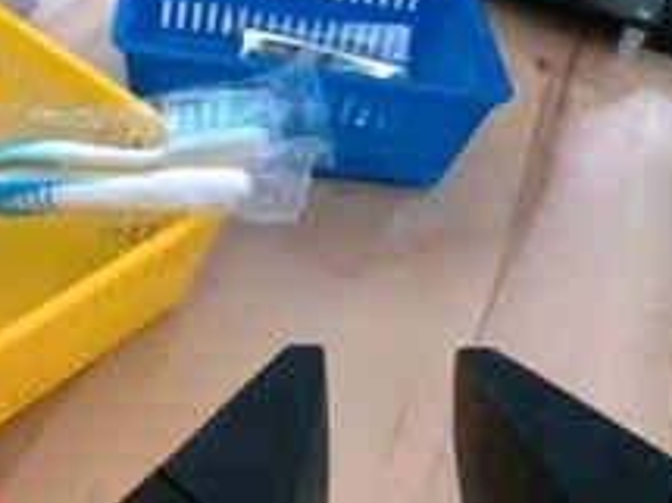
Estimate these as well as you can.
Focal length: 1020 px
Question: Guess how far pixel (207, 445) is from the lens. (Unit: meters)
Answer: 0.082 meters.

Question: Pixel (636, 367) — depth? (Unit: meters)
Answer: 0.375 meters.

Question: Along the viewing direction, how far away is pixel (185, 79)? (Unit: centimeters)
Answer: 36.3 centimeters.

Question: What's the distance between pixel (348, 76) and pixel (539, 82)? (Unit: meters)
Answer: 0.176 meters.

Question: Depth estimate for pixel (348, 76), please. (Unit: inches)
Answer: 14.5 inches.

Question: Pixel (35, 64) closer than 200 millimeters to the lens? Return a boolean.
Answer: False

